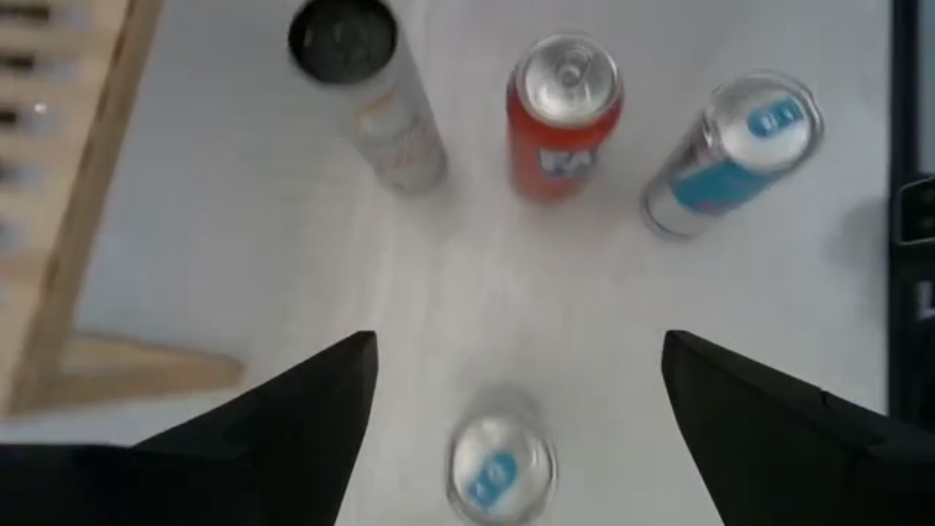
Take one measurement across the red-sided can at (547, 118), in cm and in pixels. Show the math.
Real span ≈ 5.7 cm
Endpoints: (509, 118), (618, 118)
Apparent span = 618 − 509 = 109 px
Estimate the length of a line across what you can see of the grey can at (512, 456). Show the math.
Real span ≈ 4.7 cm
Endpoints: (447, 456), (555, 456)
Apparent span = 555 − 447 = 108 px
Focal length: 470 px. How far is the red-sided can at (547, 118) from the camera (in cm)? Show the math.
Distance from the camera = focal length × real span / apparent span = 470 × 5.7 / 109 = 24.6 cm
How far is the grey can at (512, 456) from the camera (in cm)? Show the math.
Distance from the camera = focal length × real span / apparent span = 470 × 4.7 / 108 = 20.5 cm
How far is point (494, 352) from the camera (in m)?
0.344
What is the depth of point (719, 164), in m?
0.231
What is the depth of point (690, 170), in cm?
25.6
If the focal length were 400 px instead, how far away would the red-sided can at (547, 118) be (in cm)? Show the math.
Distance from the camera = focal length × real span / apparent span = 400 × 5.7 / 109 = 20.9 cm
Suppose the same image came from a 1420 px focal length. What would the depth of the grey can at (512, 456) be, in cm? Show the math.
Distance from the camera = focal length × real span / apparent span = 1420 × 4.7 / 108 = 61.8 cm
